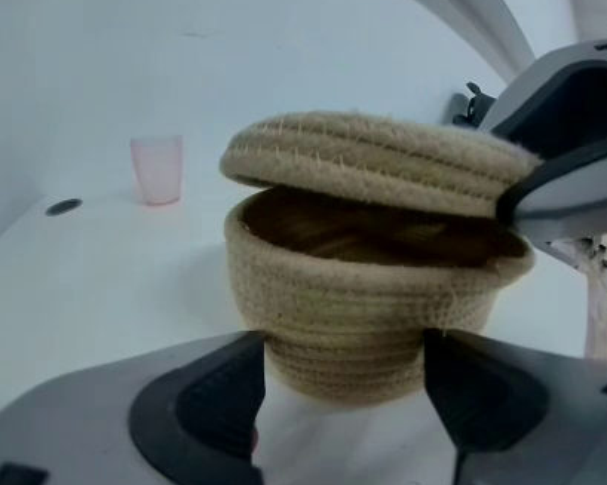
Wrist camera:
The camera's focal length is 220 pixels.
Of the spot at pixel (x=282, y=54) and the spot at pixel (x=505, y=147), which one is farther from the camera?
I'd go with the spot at pixel (x=282, y=54).
Please tell me the depth of the spot at pixel (x=325, y=91) as seen from the camera.
About 467 mm.
Distance between the spot at pixel (x=171, y=125) and the spot at pixel (x=503, y=330) please
Approximately 576 mm.
Where along the depth axis is the spot at pixel (x=503, y=330), counting from the camera?
Approximately 140 mm.
